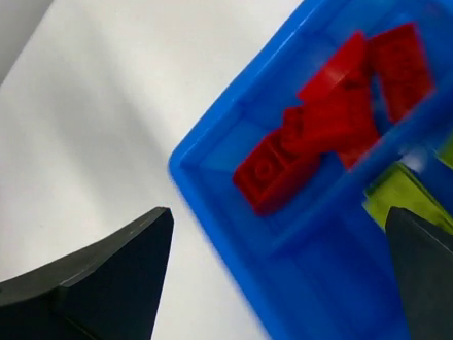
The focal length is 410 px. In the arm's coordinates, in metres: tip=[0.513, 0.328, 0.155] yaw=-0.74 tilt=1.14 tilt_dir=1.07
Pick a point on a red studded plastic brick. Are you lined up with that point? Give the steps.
Red studded plastic brick: at (273, 173)
Spot straight below the gripper: (384, 231)
Gap right in the picture: about -0.063 m
Gap up in the picture: about 0.040 m
Picture right, in the arm's axes = (cos(yaw), sin(yaw)) = (cos(-0.74), sin(-0.74)) = (0.738, -0.674)
Picture up, in the arm's axes = (-sin(yaw), cos(yaw)) = (0.674, 0.738)
Move = gap right * picture right + gap up * picture up = -0.063 * (0.738, -0.674) + 0.040 * (0.674, 0.738) = (-0.020, 0.072) m
New position = tip + move = (0.513, 0.328) + (-0.020, 0.072) = (0.493, 0.400) m
Distance to move = sqrt((-0.020)^2 + 0.072^2) = 0.075 m
Lined up (within 0.02 m)? 0.075 >= 0.02, so no
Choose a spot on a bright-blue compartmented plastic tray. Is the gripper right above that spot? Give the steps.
Bright-blue compartmented plastic tray: at (310, 265)
Spot straight below the gripper: (384, 231)
Gap right in the picture: about -0.054 m
Gap up in the picture: about -0.024 m
Picture right, in the arm's axes = (cos(yaw), sin(yaw)) = (cos(-0.74), sin(-0.74)) = (0.738, -0.674)
Picture up, in the arm's axes = (-sin(yaw), cos(yaw)) = (0.674, 0.738)
Move = gap right * picture right + gap up * picture up = -0.054 * (0.738, -0.674) + (-0.024) * (0.674, 0.738) = (-0.056, 0.019) m
New position = tip + move = (0.513, 0.328) + (-0.056, 0.019) = (0.457, 0.347) m
Distance to move = sqrt((-0.056)^2 + 0.019^2) = 0.059 m
Lined up (within 0.02 m)? 0.059 >= 0.02, so no
